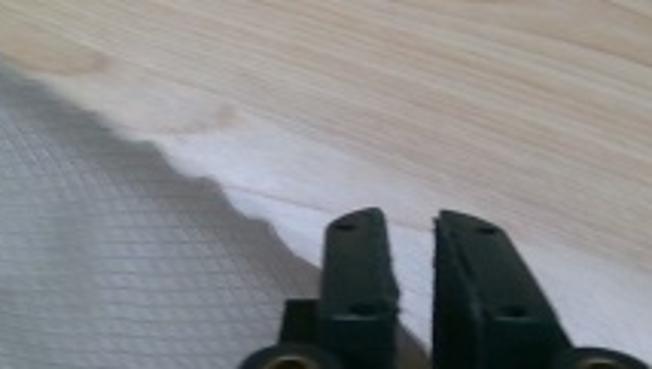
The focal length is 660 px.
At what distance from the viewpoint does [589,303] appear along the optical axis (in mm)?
130

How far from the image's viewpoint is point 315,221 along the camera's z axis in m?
0.139

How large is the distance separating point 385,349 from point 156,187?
83 millimetres

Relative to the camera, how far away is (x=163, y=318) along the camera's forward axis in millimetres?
129

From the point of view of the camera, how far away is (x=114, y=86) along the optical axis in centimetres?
15.5

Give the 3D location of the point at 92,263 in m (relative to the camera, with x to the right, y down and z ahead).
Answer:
(-0.047, 0.016, 0.135)

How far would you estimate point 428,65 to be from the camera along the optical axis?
158mm

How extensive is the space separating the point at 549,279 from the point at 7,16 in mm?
139

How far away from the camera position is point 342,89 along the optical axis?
15.5 cm

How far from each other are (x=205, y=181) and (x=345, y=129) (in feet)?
0.108

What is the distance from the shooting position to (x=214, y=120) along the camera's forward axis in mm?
151

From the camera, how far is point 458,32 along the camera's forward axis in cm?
16.3

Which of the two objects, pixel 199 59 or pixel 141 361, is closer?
pixel 141 361

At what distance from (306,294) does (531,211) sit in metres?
0.052

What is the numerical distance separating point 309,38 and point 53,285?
80mm

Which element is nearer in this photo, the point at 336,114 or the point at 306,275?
the point at 306,275

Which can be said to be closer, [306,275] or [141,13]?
[306,275]

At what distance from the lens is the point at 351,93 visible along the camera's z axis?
154 mm

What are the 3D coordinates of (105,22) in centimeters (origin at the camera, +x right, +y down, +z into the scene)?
(-5.2, -3.8, 16.4)

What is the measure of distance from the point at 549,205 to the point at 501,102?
0.091 ft

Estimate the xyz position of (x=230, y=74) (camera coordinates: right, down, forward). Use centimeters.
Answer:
(-2.2, -2.5, 15.7)
